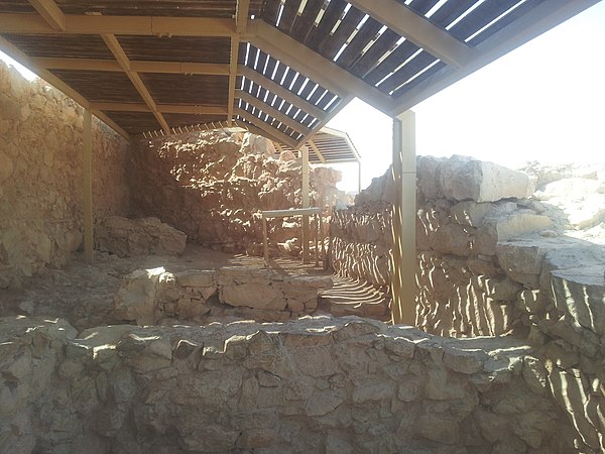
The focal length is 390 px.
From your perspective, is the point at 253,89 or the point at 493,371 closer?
the point at 493,371

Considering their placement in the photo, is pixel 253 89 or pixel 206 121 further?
pixel 206 121

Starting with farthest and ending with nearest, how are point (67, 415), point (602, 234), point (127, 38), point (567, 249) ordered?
point (127, 38)
point (602, 234)
point (567, 249)
point (67, 415)

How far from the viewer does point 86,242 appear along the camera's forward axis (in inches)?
325

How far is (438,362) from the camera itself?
256 centimetres

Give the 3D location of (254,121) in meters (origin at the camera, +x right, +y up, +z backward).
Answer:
(-1.03, 2.27, -8.50)

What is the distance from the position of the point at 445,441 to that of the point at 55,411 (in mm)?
2328

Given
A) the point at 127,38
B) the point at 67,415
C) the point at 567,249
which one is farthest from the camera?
the point at 127,38

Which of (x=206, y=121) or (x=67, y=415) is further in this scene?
(x=206, y=121)

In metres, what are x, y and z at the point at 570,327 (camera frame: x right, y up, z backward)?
(1.57, -0.59, -2.31)

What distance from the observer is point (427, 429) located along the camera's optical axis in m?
2.47

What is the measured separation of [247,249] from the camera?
12.1m

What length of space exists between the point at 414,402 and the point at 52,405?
2.16 meters

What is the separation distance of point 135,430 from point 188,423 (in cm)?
32

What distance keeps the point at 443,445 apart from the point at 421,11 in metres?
3.02

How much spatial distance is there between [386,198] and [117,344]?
4.83 meters

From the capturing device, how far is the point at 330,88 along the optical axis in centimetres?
479

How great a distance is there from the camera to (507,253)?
3.26 m

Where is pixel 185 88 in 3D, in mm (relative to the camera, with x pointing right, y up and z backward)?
(-1995, 2355, -6707)

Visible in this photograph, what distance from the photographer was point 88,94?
7223 mm

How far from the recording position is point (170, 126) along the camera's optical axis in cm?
928

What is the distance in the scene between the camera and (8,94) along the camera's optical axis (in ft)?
19.6

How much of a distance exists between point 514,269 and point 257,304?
3.99 meters
